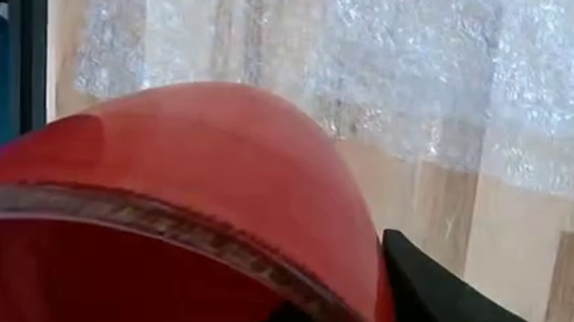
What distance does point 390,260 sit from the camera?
0.084 meters

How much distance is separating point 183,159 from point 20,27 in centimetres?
20.3

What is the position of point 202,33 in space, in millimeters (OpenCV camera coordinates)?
(-40, -60, 213)

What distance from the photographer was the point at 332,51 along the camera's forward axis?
0.205m

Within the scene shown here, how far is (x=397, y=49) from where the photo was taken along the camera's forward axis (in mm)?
201

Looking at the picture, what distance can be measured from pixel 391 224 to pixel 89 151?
0.166m

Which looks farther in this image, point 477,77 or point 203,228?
point 477,77

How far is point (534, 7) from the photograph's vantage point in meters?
0.192

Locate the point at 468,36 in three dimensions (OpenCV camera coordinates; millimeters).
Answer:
(85, -59, 196)

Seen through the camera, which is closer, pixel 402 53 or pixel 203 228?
pixel 203 228

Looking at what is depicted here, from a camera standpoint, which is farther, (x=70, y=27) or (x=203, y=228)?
(x=70, y=27)

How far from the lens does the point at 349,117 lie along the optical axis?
0.206 m

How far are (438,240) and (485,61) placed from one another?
0.089 metres

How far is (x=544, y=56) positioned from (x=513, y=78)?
18mm

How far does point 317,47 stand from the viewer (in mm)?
206

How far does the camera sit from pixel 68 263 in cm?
11.3

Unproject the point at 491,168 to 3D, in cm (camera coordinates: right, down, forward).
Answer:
(9.9, 0.4, 19.9)

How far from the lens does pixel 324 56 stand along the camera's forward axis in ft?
0.674

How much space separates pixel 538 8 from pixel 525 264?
0.123m

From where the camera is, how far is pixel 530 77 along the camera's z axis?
7.63 inches

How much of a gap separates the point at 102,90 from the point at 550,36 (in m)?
0.216
